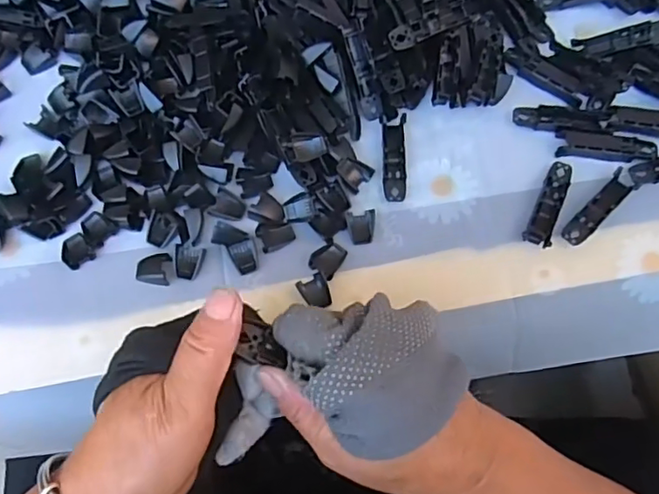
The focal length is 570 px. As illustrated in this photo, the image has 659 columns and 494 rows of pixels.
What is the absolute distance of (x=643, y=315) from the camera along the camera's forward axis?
0.369 m

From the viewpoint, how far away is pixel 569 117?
40.4 centimetres

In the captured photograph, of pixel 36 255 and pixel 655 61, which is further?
pixel 655 61

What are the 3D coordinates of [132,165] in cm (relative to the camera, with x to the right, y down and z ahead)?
(-13.1, -5.3, 37.8)

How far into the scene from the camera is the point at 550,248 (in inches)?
14.45

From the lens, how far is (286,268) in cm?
36.5

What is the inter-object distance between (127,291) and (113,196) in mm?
69

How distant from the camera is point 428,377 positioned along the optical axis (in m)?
0.253

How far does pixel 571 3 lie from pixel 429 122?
0.148 meters

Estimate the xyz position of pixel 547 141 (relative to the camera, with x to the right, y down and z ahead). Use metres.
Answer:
(0.148, -0.070, 0.398)

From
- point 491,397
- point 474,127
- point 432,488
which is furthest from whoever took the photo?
point 491,397

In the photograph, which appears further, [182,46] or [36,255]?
[182,46]

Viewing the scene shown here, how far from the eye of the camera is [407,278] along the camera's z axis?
1.204ft

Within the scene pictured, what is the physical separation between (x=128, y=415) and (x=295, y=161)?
0.200 m

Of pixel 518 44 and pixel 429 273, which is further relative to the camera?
pixel 518 44

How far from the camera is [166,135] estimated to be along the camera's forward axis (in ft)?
1.267

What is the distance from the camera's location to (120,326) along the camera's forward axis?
1.158 ft

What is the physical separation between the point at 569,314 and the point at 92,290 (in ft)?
1.009

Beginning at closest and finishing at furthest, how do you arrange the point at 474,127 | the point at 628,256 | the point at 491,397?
the point at 628,256, the point at 474,127, the point at 491,397

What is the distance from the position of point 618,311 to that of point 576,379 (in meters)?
0.537

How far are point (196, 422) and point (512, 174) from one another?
0.871 ft

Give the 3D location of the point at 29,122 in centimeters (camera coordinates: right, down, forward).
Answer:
(-21.3, -8.6, 40.3)

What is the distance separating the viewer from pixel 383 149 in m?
0.393
